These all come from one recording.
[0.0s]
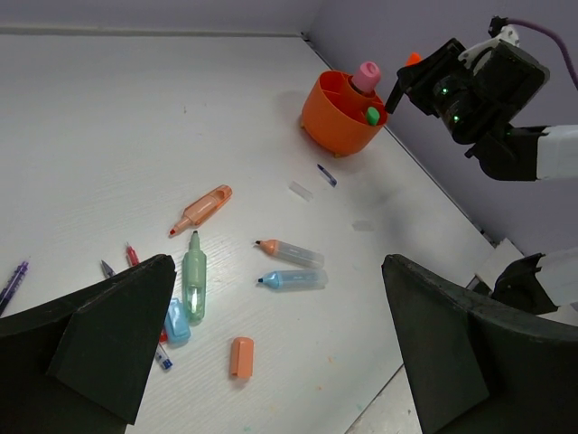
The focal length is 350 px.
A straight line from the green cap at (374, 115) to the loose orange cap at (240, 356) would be 438 mm long.
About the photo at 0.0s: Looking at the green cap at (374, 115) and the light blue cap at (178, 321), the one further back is the green cap.
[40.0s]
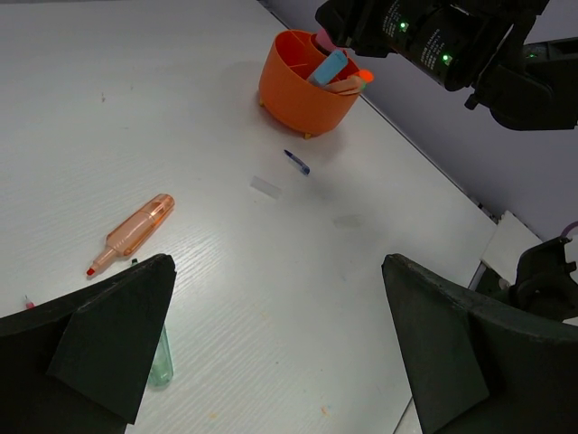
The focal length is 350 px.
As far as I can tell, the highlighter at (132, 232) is 343 mm from the camera.
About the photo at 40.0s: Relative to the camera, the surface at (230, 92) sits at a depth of 546 mm.
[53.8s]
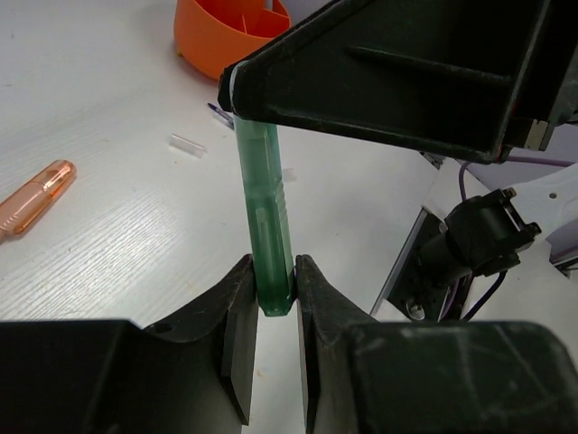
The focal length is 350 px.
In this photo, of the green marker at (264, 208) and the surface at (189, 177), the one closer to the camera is the green marker at (264, 208).
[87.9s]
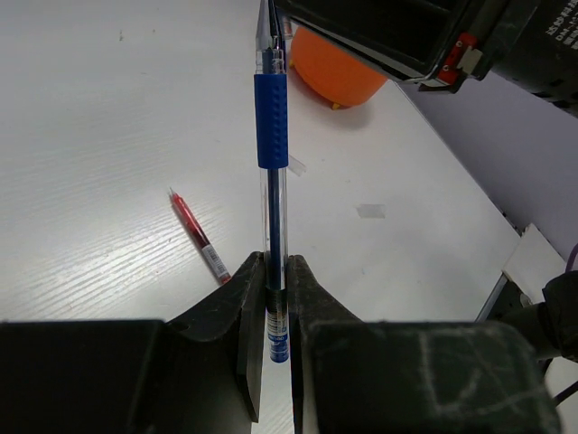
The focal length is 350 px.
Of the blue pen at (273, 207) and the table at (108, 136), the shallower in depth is the blue pen.
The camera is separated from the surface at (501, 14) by 138 mm.
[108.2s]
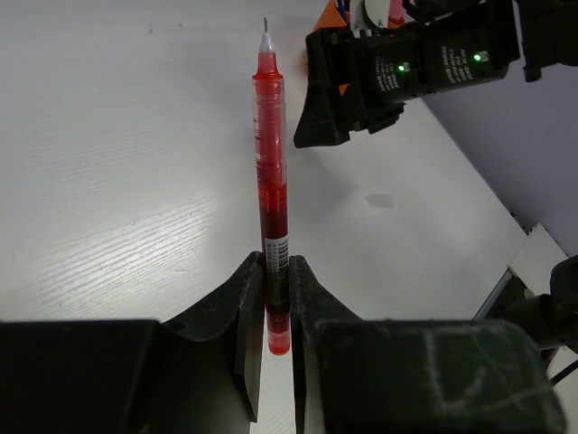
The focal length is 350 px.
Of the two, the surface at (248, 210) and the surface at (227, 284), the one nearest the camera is the surface at (227, 284).
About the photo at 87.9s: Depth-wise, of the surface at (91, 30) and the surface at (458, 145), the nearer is the surface at (91, 30).
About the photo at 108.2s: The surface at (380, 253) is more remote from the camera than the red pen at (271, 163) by 316 mm.
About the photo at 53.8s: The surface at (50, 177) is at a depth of 319 mm.
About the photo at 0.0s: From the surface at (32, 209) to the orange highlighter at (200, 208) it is 181 mm.
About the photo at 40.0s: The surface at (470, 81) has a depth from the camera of 311 mm.
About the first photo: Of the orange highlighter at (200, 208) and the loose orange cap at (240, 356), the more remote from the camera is the orange highlighter.
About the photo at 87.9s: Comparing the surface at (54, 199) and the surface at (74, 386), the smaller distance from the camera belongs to the surface at (74, 386).
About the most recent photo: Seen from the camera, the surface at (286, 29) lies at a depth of 559 mm.
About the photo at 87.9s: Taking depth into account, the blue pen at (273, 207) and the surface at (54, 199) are 233 mm apart.
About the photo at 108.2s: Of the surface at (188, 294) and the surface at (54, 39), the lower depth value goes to the surface at (188, 294).
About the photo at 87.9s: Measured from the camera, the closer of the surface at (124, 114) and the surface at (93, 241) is the surface at (93, 241).
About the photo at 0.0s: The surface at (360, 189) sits 652 mm from the camera.
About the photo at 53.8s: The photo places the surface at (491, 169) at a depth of 682 mm.
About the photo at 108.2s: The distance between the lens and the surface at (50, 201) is 274 mm.
